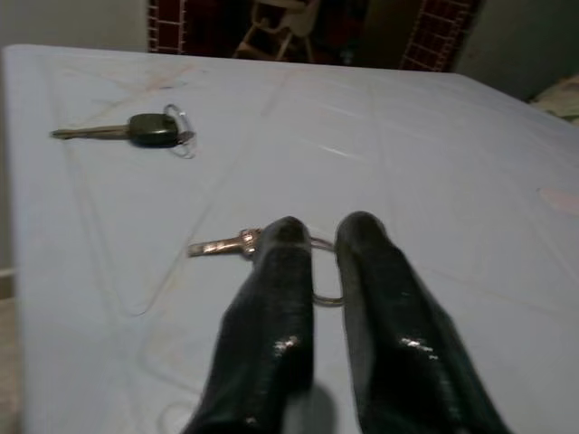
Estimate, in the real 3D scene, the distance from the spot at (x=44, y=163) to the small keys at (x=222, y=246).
11.8 centimetres

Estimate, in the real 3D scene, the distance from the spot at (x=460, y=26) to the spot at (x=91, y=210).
125.9 centimetres

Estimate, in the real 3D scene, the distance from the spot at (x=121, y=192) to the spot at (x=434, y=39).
124.7 centimetres

